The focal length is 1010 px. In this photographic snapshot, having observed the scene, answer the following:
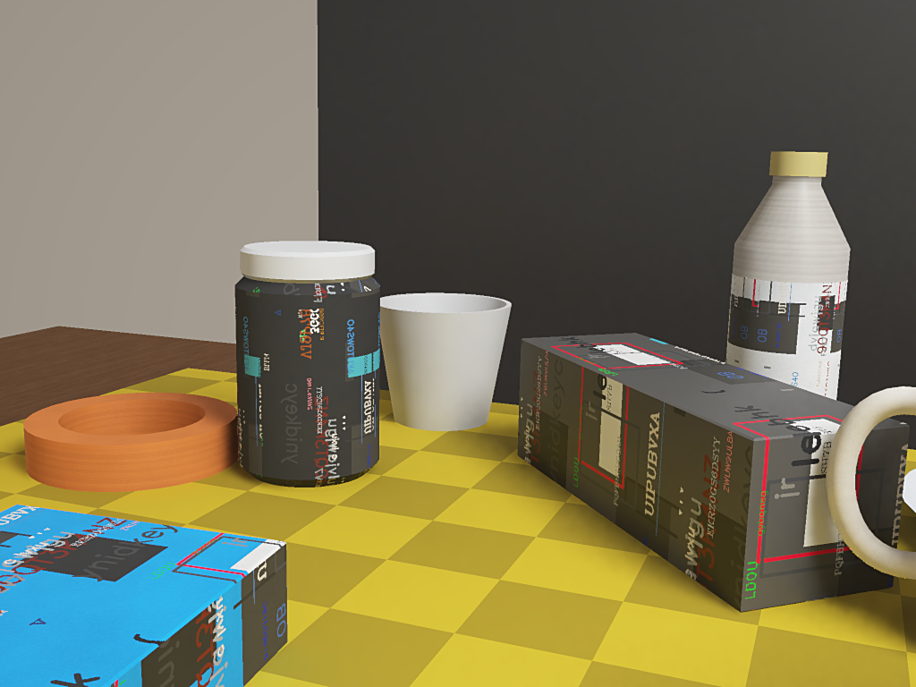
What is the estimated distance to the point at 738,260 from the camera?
568mm

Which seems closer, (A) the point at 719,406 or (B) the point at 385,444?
(A) the point at 719,406

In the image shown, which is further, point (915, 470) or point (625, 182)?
point (625, 182)

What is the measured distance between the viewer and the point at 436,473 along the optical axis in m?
0.536

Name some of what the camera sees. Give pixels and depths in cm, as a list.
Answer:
- bottle (791, 281): 54.5 cm
- cup (442, 357): 60.1 cm

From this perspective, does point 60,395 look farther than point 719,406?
Yes

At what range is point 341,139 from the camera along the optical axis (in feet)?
3.124

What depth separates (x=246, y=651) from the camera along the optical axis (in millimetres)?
318

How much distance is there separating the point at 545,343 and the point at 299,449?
14.3 cm

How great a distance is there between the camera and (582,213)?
880 mm

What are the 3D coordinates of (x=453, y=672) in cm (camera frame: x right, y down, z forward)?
(-0.2, 10.8, 33.2)

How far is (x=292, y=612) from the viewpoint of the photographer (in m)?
0.372

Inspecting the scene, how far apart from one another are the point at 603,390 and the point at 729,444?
99 millimetres

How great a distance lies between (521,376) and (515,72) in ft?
1.348

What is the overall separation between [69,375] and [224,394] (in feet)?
14.970

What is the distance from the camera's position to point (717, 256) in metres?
0.845

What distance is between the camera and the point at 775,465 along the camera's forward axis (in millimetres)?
371

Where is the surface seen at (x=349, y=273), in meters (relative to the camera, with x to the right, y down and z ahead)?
(-0.053, -0.035, 0.496)
